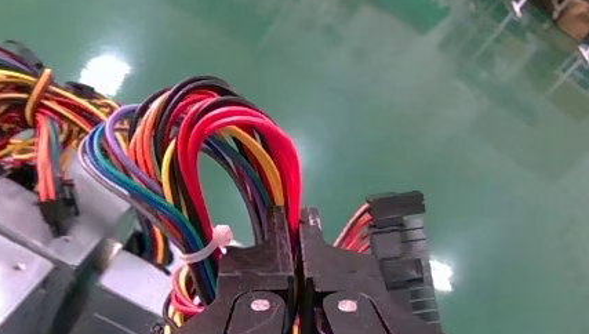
What depth does the camera see the point at column 378, row 79 at?
=> 3.32 m
What depth does the camera see the point at column 359, row 331 at?
=> 0.11 m
What depth does the camera see the point at column 210, row 7 at?
=> 2.96 m
What depth does the camera see the point at column 447, row 129 at?
=> 3.27 m
What depth does the camera see the point at column 32, row 105 at?
=> 0.30 m
What depth does the camera see the point at column 10, row 90 at?
=> 0.30 m
